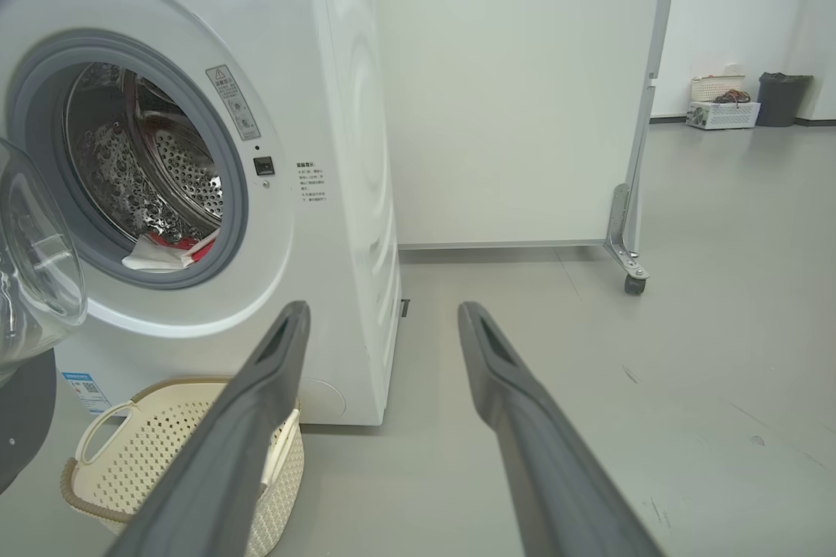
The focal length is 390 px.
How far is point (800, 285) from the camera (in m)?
0.908
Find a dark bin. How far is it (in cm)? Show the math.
Pixel: (782, 97)
Opposite edges: (781, 126), (786, 75)
Apparent size = √((786 − 781)² + (126 − 75)²) = 51 px
Actual size ≈ 28.1 cm
Depth = focal length × actual size / apparent size = 390 × 28.1 / 51 = 214.9 cm
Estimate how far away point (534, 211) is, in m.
1.043
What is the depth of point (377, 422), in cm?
66.5
